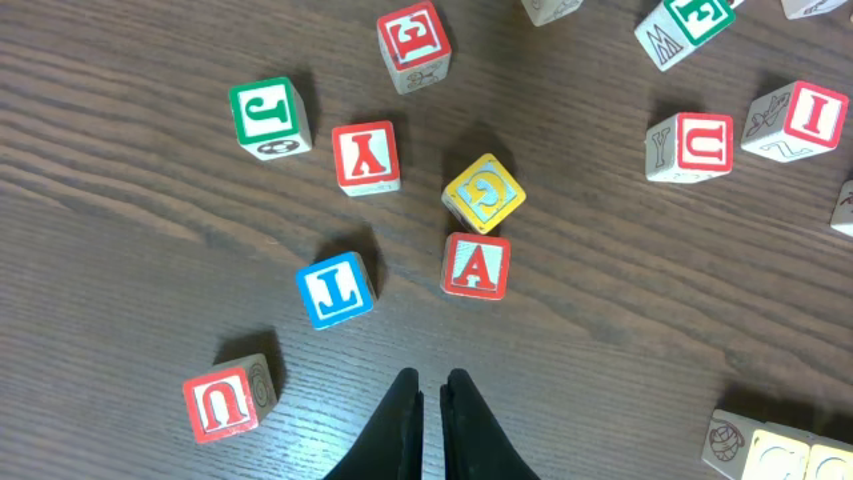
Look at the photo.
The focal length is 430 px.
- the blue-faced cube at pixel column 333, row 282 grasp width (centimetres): 3.2
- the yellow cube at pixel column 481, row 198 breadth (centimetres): 3.3
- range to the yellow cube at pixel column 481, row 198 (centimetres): 21.4
